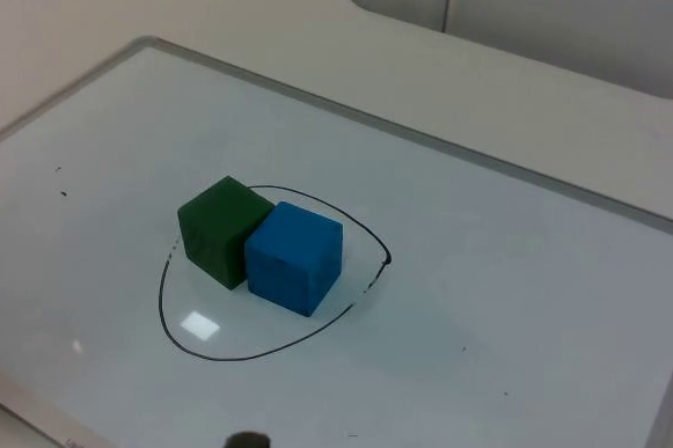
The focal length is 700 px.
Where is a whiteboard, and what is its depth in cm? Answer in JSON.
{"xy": [476, 409], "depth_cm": 44.1}
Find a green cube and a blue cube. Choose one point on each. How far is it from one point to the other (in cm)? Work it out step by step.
Green cube: pixel (221, 218), depth ≈ 48.1 cm
Blue cube: pixel (295, 248), depth ≈ 46.0 cm
Gap across the image ≈ 5.5 cm
Depth gap = 48.1 − 46.0 = 2.1 cm
Total distance = √(gap across the image² + depth gap²) = √(5.5² + 2.1²) = 5.9 cm
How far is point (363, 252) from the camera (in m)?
0.53
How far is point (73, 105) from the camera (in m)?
0.65
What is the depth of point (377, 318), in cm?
48.7
